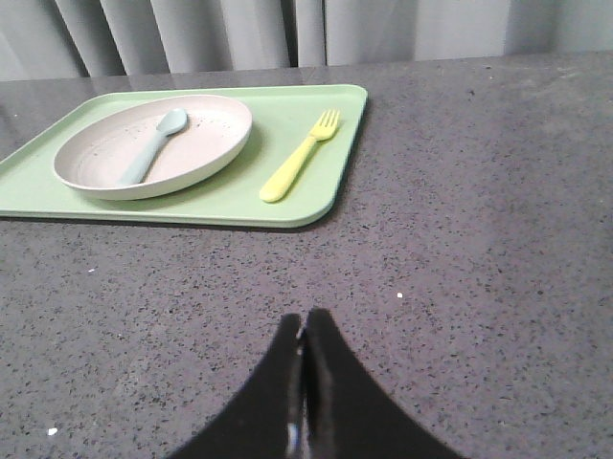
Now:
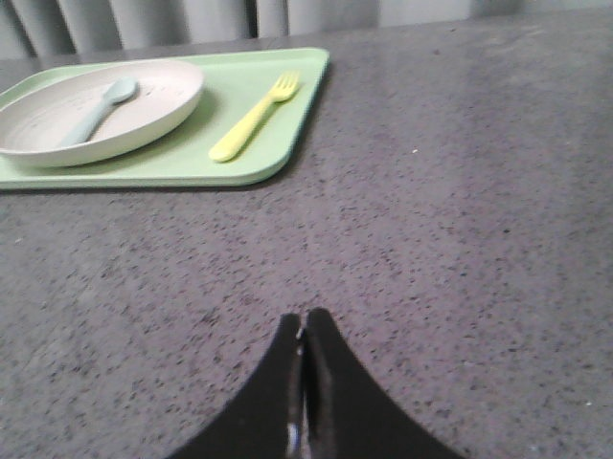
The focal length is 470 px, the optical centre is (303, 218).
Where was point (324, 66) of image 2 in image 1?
[363, 103]
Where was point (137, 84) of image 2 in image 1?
[188, 116]
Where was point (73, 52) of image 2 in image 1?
[123, 73]
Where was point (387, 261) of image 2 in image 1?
[428, 316]
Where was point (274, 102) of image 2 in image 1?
[317, 141]
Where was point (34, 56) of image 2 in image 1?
[86, 76]
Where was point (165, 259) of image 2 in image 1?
[224, 298]
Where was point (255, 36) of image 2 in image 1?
[295, 65]
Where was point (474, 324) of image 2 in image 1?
[510, 386]
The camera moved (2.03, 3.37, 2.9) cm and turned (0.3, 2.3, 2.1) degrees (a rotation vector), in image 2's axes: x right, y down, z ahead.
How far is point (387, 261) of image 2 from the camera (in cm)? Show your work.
In image 1: (428, 316)
Lens distortion: small
Without the rotation = (428, 316) rotated by (-0.3, -2.3, -2.1) degrees = (412, 313)
Parallax in y = 313 − 261 = 52 px
Pixels from centre = 313 − 218 = 95 px
Depth = (focal length × move down − pixels from centre × move ahead) / parallax = (470 × 3.37 − 95 × 2.9) / 52 = (1583.9 − 275.5) / 52 = 1308.4 / 52 = 25.2 cm
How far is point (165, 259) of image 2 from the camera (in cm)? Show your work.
In image 1: (224, 298)
Lens distortion: small
Without the rotation = (224, 298) rotated by (-0.3, -2.3, -2.1) degrees = (207, 304)
Parallax in y = 304 − 259 = 45 px
Pixels from centre = 304 − 218 = 86 px
Depth = (focal length × move down − pixels from centre × move ahead) / parallax = (470 × 3.37 − 86 × 2.9) / 45 = (1583.9 − 249.4) / 45 = 1334.5 / 45 = 29.7 cm
